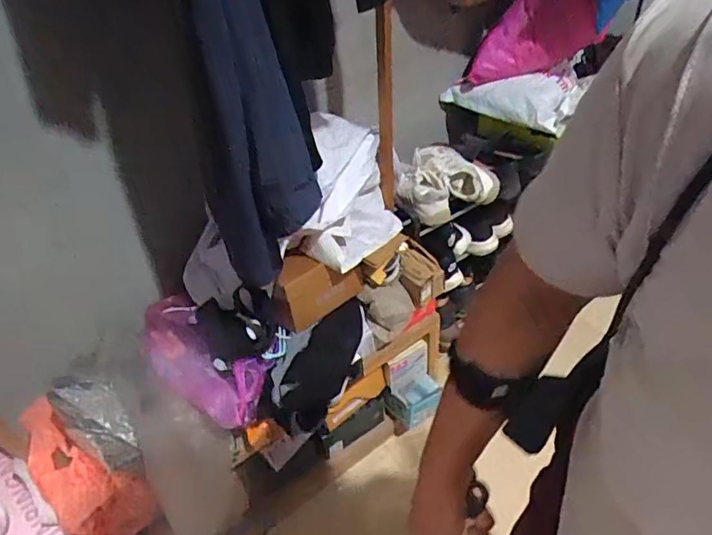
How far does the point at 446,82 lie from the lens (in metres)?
1.627

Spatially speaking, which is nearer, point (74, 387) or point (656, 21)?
point (656, 21)

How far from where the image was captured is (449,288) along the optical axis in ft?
4.358

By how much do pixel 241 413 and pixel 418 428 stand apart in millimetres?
670

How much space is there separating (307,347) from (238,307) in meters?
0.158

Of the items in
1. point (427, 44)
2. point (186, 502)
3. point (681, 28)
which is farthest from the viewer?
point (427, 44)

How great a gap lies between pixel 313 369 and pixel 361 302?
7.67 inches

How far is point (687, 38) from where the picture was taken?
202 mm

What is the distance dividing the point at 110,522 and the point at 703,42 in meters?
1.041

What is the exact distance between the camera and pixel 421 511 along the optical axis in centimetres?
51.5

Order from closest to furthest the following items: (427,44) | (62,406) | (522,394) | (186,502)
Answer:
(522,394) < (62,406) < (186,502) < (427,44)

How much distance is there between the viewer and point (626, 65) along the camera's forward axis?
22.6 cm

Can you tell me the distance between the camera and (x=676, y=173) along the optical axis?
0.213m

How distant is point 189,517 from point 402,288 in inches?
29.77

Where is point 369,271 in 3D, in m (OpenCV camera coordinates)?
(0.030, 0.009, 1.107)

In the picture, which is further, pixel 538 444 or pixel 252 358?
pixel 252 358

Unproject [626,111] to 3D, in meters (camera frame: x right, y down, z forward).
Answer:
(0.119, -0.069, 0.226)

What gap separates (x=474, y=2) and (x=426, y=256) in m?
0.644

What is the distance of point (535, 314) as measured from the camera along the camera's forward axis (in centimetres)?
42.7

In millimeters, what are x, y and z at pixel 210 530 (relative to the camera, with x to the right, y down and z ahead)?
(-357, 647, 1261)

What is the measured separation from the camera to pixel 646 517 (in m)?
0.285

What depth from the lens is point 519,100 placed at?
4.607 feet

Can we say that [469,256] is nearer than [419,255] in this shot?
No
